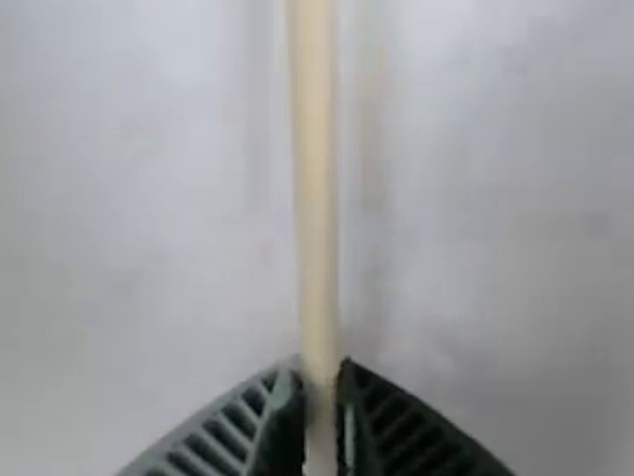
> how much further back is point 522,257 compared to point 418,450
2.9 cm
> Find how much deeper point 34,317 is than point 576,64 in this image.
3.5 cm
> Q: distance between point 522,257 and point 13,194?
8.7 cm
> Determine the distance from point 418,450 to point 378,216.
4.2 cm
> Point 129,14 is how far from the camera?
11.6 cm
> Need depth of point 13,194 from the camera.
13.5 cm
